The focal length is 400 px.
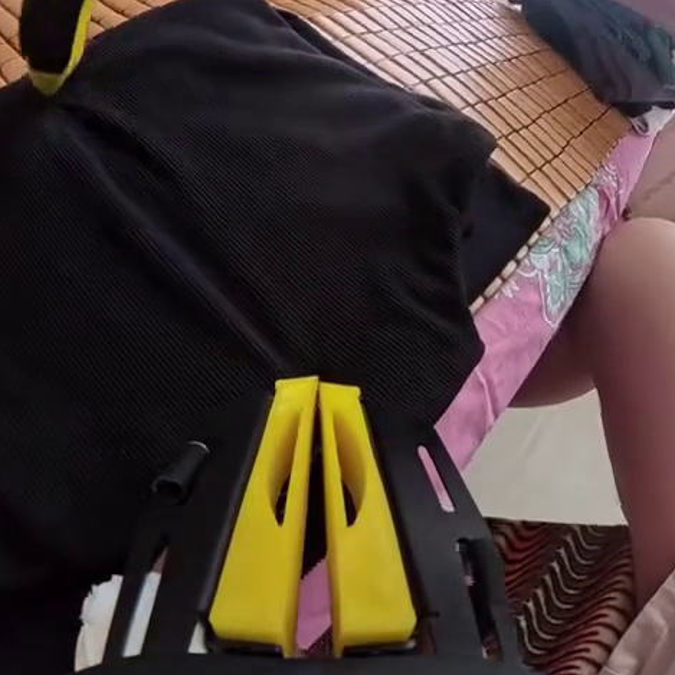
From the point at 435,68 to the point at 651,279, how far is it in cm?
28.2

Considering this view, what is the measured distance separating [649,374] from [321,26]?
42.2 centimetres

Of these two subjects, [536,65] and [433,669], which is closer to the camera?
[433,669]

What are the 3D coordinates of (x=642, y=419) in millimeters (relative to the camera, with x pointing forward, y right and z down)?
(268, 247, 59)

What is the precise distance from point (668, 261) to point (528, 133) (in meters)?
0.179

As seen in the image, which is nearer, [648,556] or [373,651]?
[373,651]

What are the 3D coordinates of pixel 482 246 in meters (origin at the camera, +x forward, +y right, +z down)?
(0.253, 0.095, -0.060)

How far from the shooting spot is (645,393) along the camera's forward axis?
0.892ft

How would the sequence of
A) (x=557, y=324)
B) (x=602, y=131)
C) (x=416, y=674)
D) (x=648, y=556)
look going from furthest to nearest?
(x=602, y=131) → (x=557, y=324) → (x=648, y=556) → (x=416, y=674)

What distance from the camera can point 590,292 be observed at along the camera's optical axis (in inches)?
14.05

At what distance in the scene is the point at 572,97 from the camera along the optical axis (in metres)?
0.435

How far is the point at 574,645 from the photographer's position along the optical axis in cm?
20.7

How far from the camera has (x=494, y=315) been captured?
25.0cm

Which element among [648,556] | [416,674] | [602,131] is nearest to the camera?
[416,674]

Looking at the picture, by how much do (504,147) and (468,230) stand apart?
0.137 m

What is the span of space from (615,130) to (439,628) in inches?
24.65

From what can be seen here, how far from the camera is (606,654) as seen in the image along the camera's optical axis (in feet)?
0.620

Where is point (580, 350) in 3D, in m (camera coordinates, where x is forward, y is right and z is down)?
(0.382, 0.256, 0.008)

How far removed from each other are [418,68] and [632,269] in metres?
0.273

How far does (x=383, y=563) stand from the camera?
0.067 m

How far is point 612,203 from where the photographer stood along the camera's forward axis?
38.9 centimetres

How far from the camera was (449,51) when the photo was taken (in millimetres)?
377
